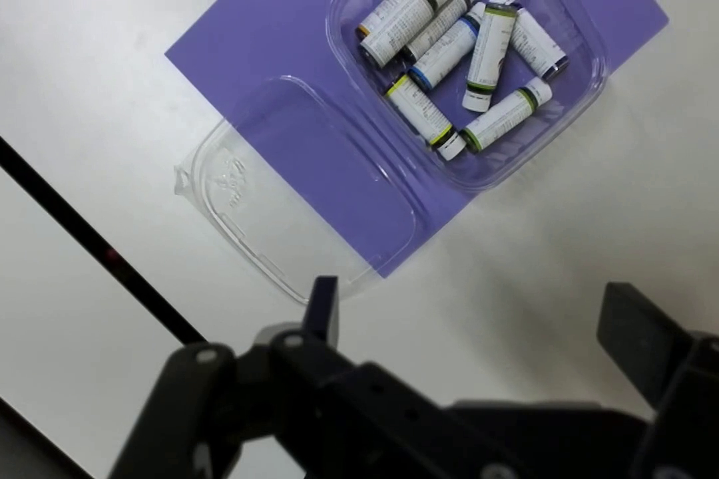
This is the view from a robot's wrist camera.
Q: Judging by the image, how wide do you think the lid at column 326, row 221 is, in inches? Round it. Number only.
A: 7
